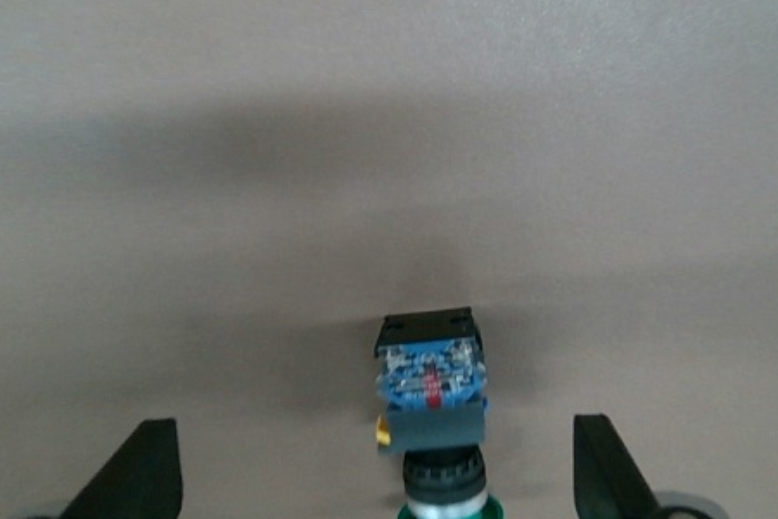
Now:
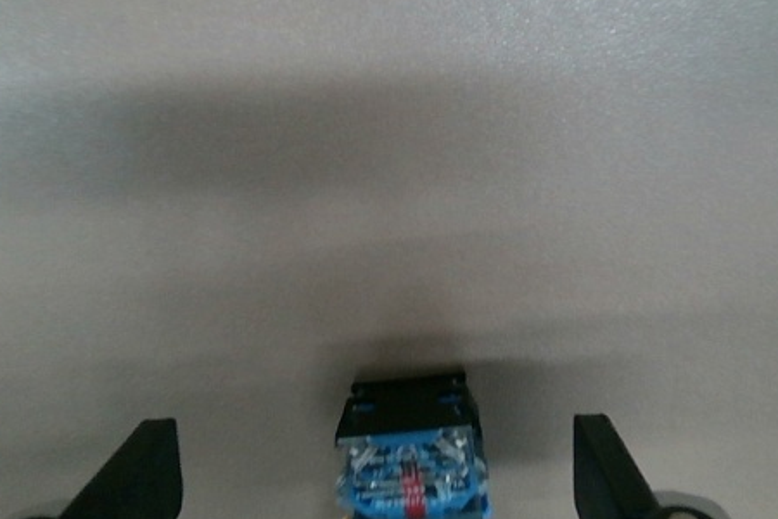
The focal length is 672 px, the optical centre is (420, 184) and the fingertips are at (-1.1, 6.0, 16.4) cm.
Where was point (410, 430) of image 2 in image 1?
[431, 340]
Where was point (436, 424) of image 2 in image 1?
[449, 336]
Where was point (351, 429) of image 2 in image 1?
[388, 340]
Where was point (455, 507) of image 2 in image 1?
[463, 398]
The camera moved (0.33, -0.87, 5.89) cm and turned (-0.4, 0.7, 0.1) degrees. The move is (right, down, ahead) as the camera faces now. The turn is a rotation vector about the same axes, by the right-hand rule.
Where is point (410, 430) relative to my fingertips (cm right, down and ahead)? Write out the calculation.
Match in image 1: (431, 340)
Lens distortion: small
Corrected for the turn = (431, 340) rotated by (0.4, -0.7, -0.1) degrees = (423, 335)
Parallax in y = 335 - 430 = -95 px
Pixels from centre = 335 - 184 = 151 px
Depth = (focal length · move down - pixels from centre · move ahead) / parallax = (672 · (-0.87) - 151 · 5.89) / (-95) = (-584.64 - 889.39) / (-95) = -1474.03 / (-95) = 15.5 cm
Right of the camera = (x - centre x) · depth / focal length = (410 - 420) · 15.5 / 672 = -0.2 cm
Down from the camera = (y - centre y) · depth / focal length = (430 - 184) · 15.5 / 672 = 5.7 cm
From the fingertips = (right, down, depth) - fingertips = (-0.2, 5.7, 15.5) - (-1.1, 6.0, 16.4) = (0.9, -0.3, -0.9) cm
Between the fingers? yes
